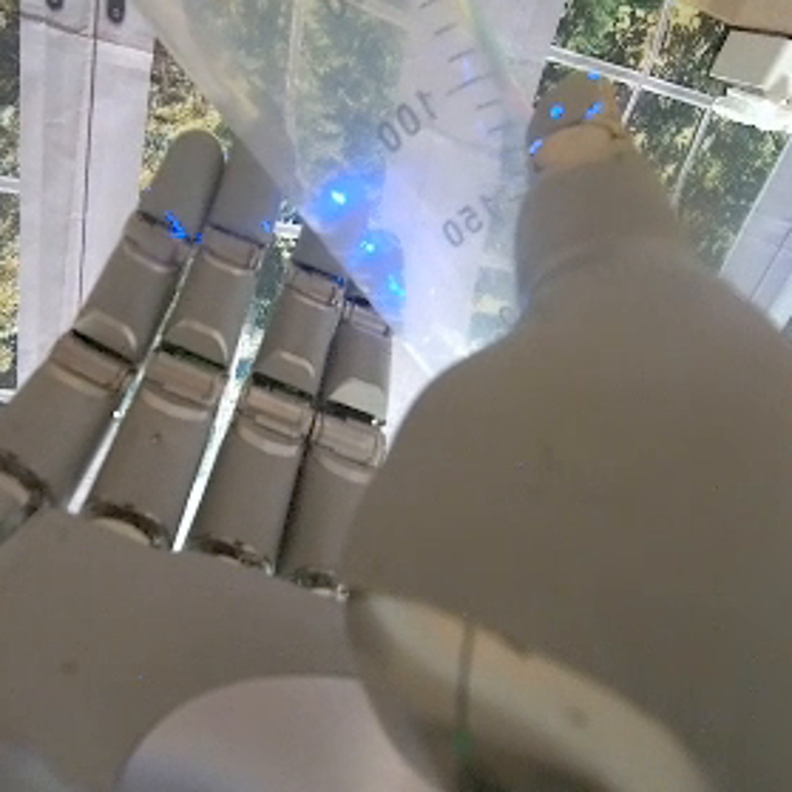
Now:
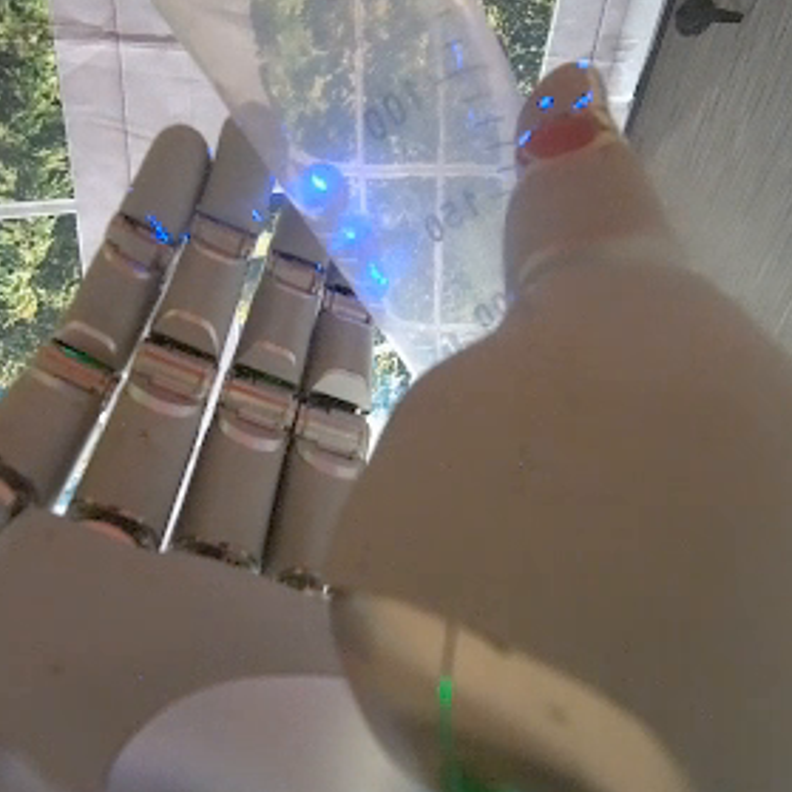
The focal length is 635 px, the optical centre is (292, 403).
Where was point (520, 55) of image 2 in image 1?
[730, 205]
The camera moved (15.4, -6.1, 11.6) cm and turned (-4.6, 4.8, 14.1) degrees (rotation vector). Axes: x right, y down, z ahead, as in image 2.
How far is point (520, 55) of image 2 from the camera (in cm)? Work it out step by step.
Match in image 1: (730, 205)
Lens distortion: small, but non-square pixels can throw off triangulation
Estimated depth ≈ 69.7 cm
